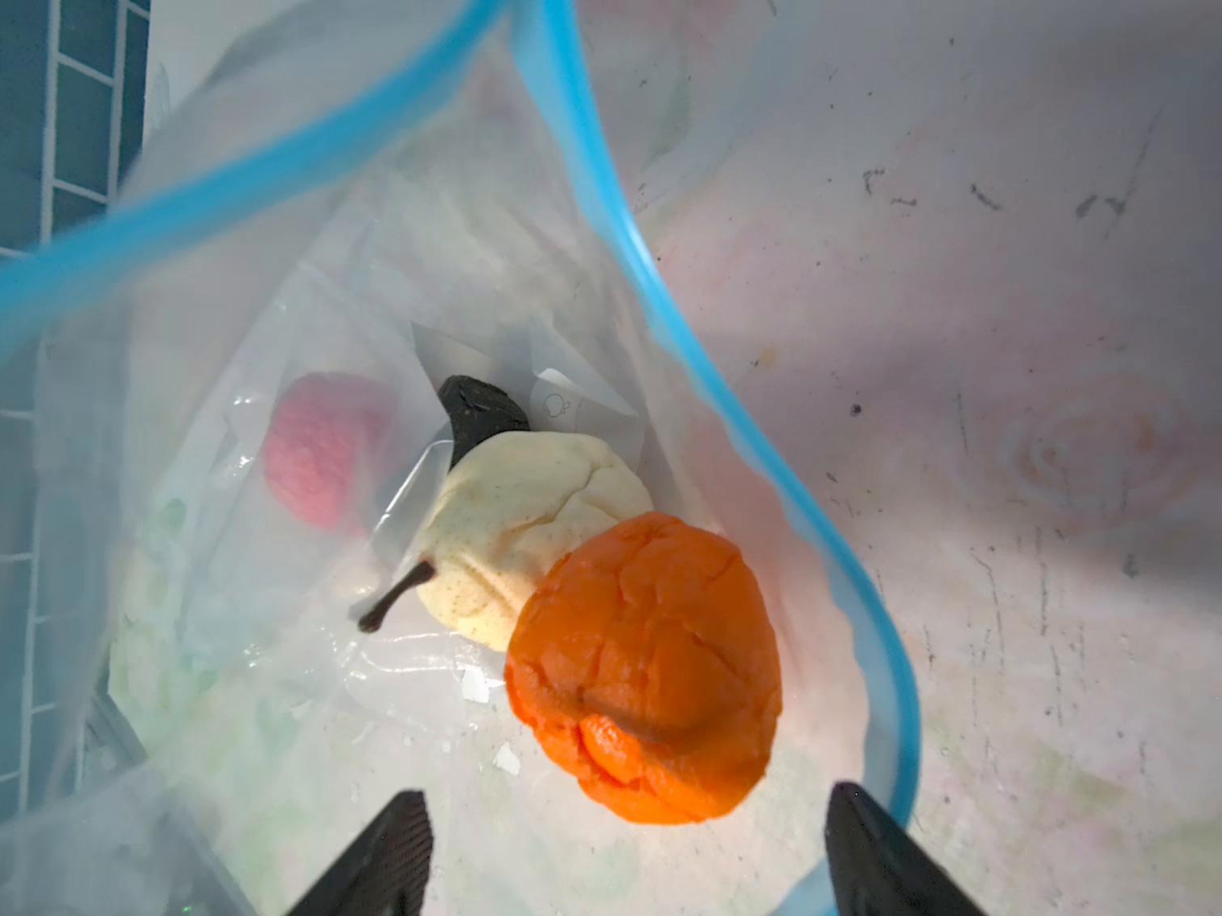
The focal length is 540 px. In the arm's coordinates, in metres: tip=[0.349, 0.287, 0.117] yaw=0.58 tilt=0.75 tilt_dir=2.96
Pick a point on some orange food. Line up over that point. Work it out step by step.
Orange food: at (641, 665)
Spot straight below the gripper: (645, 791)
Gap right in the image ≈ 0.000 m
Gap up in the image ≈ 0.022 m
Image right, in the arm's axes = (cos(yaw), sin(yaw)) = (cos(0.58), sin(0.58)) = (0.836, 0.548)
Image up, in the arm's axes = (-sin(yaw), cos(yaw)) = (-0.548, 0.836)
Move = gap right · image right + gap up · image up = 0.000 · (0.836, 0.548) + 0.022 · (-0.548, 0.836) = (-0.012, 0.018) m
Goal = tip + move = (0.349, 0.287) + (-0.012, 0.018) = (0.337, 0.305) m
Length of the move = √((-0.012)² + 0.018²) = 0.022 m
Lined up before moving (within 0.02 m)? 0.022 ≥ 0.02, so no
